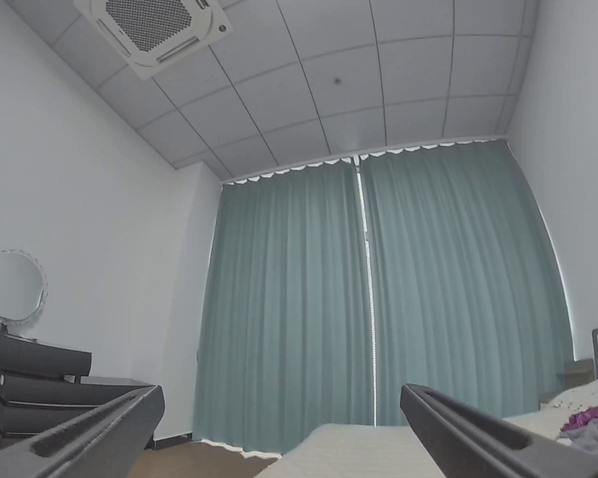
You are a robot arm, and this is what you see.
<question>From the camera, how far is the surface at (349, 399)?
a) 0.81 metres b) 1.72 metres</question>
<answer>b) 1.72 metres</answer>
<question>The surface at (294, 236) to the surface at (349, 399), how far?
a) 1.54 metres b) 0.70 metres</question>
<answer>a) 1.54 metres</answer>
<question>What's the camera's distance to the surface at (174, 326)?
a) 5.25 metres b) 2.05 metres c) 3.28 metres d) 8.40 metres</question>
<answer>b) 2.05 metres</answer>
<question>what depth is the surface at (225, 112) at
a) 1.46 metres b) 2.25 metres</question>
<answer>b) 2.25 metres</answer>
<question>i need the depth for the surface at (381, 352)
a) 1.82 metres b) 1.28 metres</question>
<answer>a) 1.82 metres</answer>
